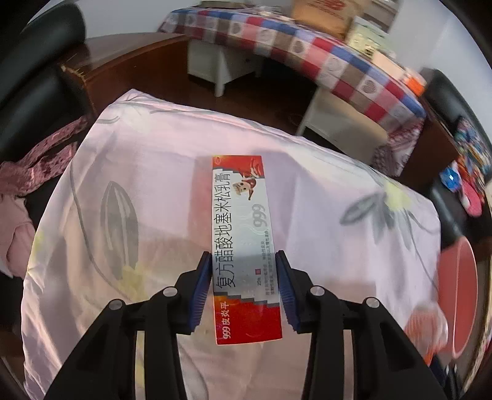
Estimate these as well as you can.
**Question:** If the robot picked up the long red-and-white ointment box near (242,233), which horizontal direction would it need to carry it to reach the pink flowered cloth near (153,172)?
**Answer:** Left

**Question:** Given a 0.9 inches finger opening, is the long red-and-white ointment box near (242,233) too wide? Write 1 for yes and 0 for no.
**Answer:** 1

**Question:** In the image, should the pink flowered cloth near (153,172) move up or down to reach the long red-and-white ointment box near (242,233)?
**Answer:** Down

